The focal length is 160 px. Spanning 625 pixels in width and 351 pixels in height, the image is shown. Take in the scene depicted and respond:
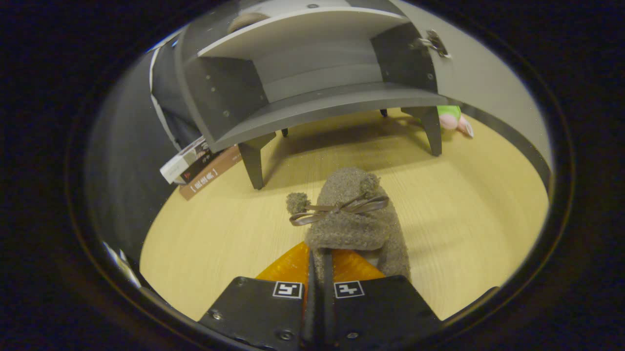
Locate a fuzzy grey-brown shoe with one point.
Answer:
(349, 219)

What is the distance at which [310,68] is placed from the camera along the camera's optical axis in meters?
0.347

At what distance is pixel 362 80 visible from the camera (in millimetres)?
372

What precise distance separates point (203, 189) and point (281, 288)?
0.456 m

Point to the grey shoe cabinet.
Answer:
[312,102]

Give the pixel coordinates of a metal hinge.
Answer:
(433, 43)

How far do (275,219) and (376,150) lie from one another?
0.235 metres

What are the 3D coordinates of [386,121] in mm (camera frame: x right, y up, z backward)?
(200, 184, -396)

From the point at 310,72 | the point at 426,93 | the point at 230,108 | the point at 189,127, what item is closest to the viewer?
the point at 426,93

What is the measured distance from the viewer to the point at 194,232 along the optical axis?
0.237 metres

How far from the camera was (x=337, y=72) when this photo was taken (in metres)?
0.358

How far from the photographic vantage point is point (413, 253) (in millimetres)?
123

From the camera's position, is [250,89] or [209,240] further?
[250,89]

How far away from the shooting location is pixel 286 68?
1.133ft

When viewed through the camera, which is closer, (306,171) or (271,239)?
(271,239)

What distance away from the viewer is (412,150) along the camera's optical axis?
0.859ft

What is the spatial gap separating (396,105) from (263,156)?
0.353m

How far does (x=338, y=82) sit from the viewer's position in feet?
1.261

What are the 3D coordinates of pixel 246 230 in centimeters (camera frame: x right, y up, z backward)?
(-11.2, -9.8, -21.9)

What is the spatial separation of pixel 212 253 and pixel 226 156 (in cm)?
34.0
